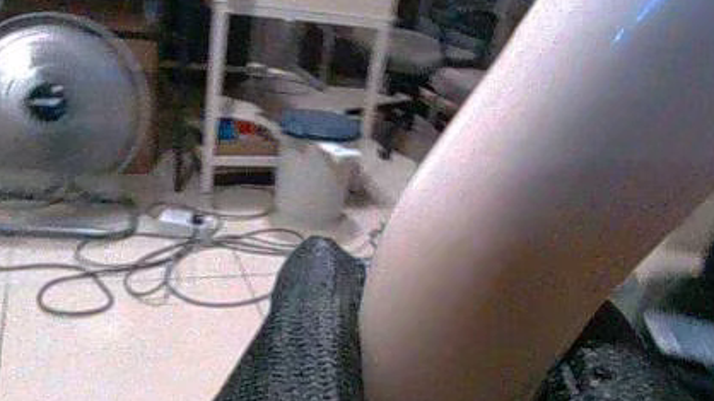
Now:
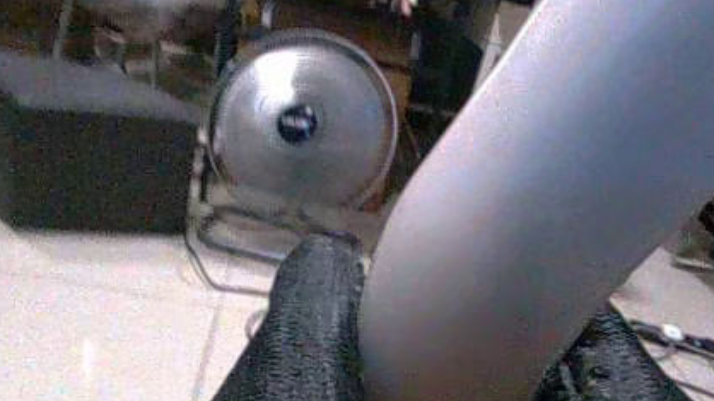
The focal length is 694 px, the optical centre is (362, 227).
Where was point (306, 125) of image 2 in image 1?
[56, 102]
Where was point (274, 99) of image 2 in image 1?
[19, 82]
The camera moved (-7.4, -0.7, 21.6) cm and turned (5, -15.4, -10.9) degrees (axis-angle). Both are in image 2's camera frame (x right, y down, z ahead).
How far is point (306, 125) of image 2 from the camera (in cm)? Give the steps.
In image 1: (56, 102)
Lens distortion: small
Without the rotation = (56, 102) rotated by (-5, 15.4, 10.9) degrees = (282, 136)
Parallax in x = 282 - 306 = -24 px
Pixels from centre = 282 - 362 = -80 px
Depth = (focal length · move right - pixels from centre · move ahead) / parallax = (694 · (-7.4) - (-80) · 21.6) / (-24) = (-5135.6 - (-1728)) / (-24) = -3407.6 / (-24) = 142.0 cm
